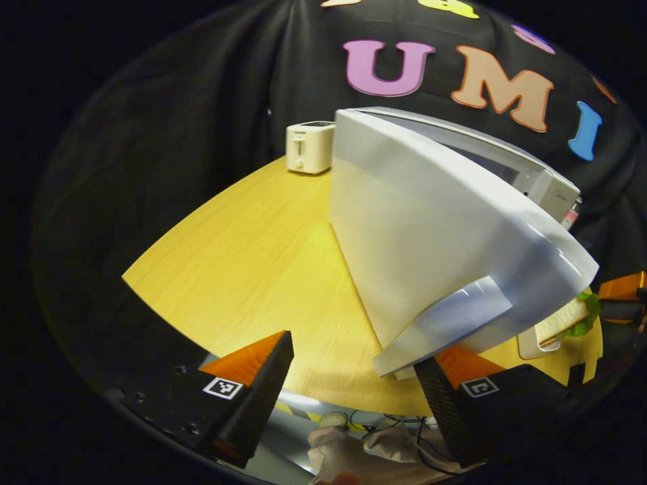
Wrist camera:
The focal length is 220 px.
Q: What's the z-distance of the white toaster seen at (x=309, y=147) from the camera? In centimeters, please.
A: 53.8 cm
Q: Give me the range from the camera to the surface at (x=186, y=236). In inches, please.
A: 14.8 in
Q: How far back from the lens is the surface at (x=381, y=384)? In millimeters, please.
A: 193 mm
